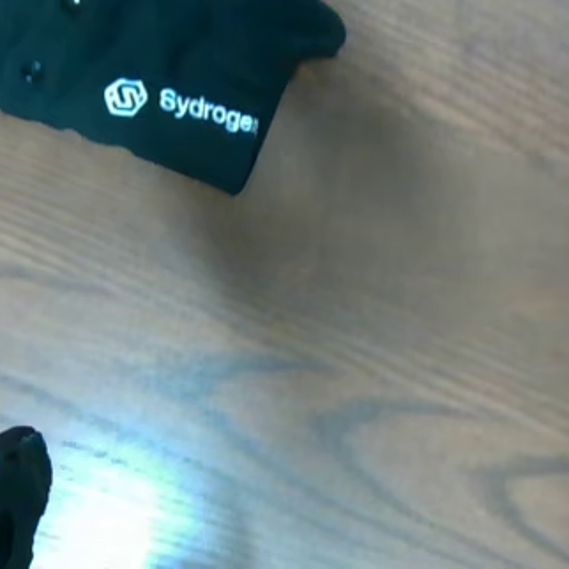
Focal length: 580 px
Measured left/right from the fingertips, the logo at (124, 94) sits 10.9 cm to the left.
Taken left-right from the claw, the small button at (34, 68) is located 15.7 cm to the left.
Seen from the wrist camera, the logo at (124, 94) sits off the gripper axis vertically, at 1.1 cm up.
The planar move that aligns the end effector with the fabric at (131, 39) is 10.8 cm to the left and 3.8 cm up.
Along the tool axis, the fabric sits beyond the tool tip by 28.0 cm.
